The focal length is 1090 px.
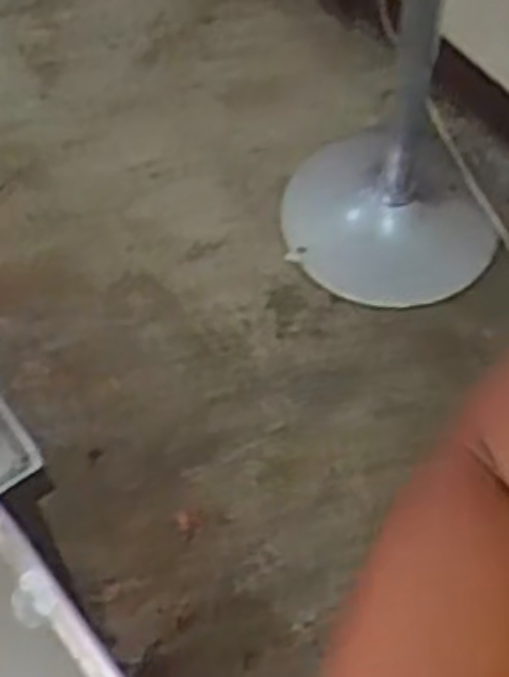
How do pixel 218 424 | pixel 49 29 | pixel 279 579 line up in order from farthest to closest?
pixel 49 29, pixel 218 424, pixel 279 579

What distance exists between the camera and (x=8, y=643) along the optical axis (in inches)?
28.39

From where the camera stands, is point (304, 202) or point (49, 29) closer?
point (304, 202)

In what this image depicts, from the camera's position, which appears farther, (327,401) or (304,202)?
(304,202)

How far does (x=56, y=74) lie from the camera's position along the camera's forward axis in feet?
7.767

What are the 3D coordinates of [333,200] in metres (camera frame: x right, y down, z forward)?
(0.144, -0.252, 1.997)

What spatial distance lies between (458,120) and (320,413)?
0.775 meters

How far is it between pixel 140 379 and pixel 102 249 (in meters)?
0.282

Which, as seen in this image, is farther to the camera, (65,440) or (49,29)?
(49,29)

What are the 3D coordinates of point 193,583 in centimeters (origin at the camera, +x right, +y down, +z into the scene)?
(-9.0, 36.3, 163.4)

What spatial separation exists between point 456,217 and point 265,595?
0.814 m

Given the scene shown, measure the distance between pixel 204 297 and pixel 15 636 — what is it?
1246 mm

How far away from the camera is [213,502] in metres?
1.705

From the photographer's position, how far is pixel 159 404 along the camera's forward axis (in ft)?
5.959

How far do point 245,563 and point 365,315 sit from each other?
510 millimetres

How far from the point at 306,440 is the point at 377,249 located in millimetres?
396

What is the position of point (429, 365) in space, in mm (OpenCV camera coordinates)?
(284, 43, 1770)

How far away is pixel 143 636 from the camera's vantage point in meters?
1.569

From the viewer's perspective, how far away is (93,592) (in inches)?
63.47

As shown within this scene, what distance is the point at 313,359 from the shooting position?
185.8cm

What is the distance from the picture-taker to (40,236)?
6.623 ft

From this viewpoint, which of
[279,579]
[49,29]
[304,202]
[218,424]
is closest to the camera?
[279,579]

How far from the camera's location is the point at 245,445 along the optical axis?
1756 mm
